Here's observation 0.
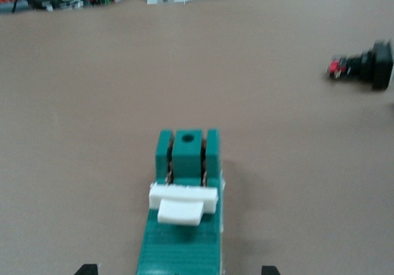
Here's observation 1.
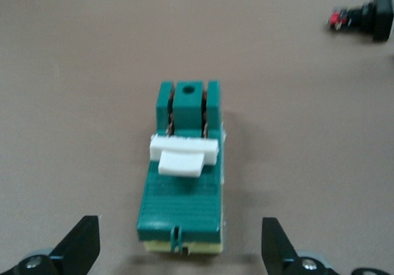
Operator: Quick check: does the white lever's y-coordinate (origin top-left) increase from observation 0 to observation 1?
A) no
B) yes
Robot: A
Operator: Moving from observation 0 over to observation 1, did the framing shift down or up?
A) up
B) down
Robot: B
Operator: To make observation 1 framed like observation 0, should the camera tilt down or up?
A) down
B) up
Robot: B
